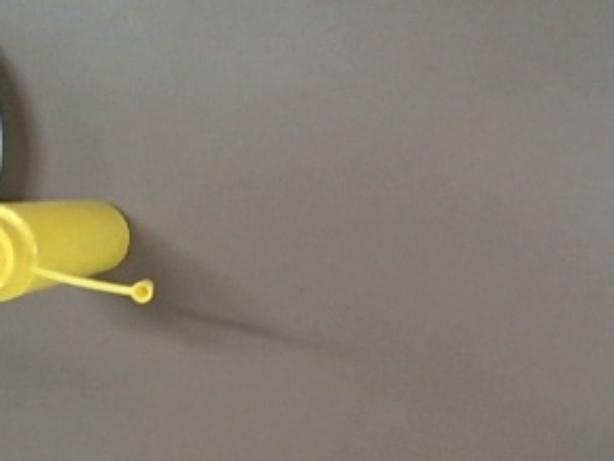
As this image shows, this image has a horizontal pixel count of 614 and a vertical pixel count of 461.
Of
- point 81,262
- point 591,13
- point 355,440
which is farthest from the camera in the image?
point 355,440

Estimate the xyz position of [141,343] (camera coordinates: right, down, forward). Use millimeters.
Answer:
(-109, 75, 546)

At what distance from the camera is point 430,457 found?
0.527 meters

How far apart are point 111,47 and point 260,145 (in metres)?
0.110

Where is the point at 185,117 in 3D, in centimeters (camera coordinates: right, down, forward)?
(-7.5, -6.9, 53.1)

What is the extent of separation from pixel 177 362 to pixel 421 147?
21.1 cm

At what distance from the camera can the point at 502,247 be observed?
0.511m

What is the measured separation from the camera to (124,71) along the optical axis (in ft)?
1.753

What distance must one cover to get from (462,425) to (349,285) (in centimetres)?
11.8

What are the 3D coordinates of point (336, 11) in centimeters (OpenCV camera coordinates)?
(1.9, -13.0, 51.5)

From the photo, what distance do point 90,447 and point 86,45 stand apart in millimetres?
263

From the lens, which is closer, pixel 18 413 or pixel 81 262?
pixel 81 262

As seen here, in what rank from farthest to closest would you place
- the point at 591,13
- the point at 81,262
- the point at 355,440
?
the point at 355,440 > the point at 591,13 > the point at 81,262

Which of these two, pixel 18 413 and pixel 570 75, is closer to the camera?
pixel 570 75

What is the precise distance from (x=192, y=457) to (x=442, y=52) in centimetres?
30.9

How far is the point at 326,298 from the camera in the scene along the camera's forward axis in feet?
1.729

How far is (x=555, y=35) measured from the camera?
0.499 meters

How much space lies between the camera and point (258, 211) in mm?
529

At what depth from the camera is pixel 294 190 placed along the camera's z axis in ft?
1.722

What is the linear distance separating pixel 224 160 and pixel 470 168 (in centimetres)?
15.4

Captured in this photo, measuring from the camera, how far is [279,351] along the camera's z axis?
534mm

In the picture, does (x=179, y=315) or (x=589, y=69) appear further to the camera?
(x=179, y=315)

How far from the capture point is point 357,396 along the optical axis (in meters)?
0.529
